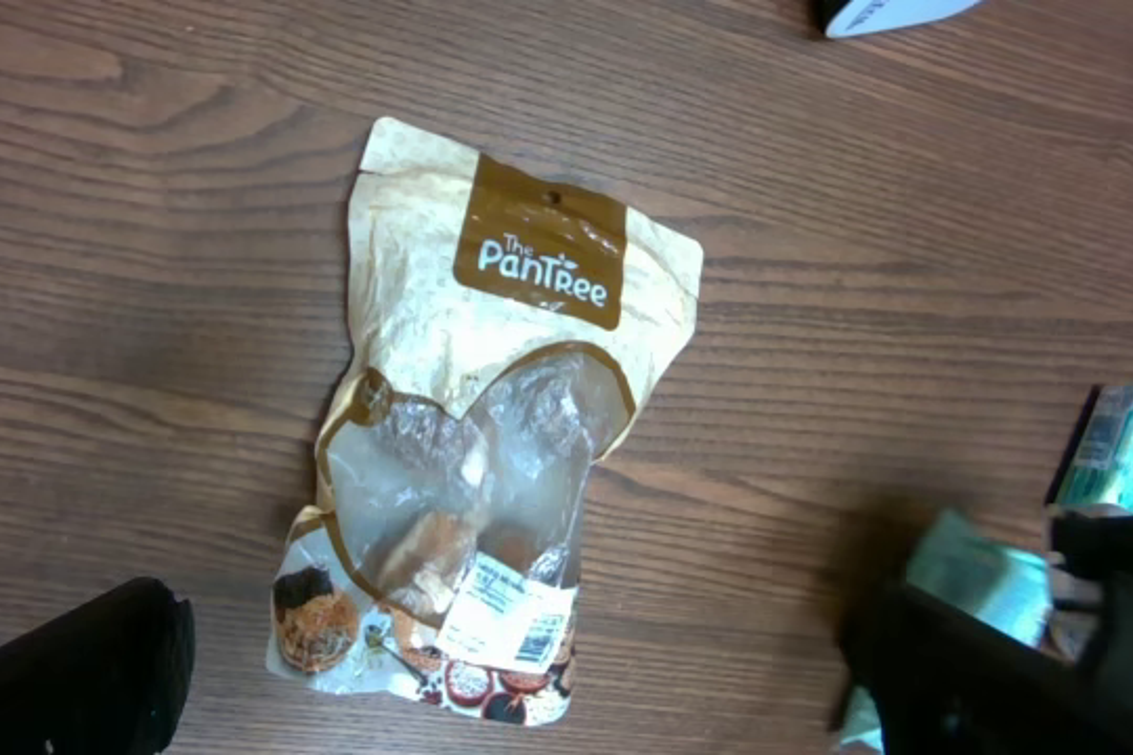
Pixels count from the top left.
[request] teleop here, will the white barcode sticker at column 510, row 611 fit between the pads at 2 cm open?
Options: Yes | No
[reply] No
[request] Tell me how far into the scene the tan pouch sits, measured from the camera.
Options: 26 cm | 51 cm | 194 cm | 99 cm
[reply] 26 cm
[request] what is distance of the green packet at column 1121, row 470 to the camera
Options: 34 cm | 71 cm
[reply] 34 cm
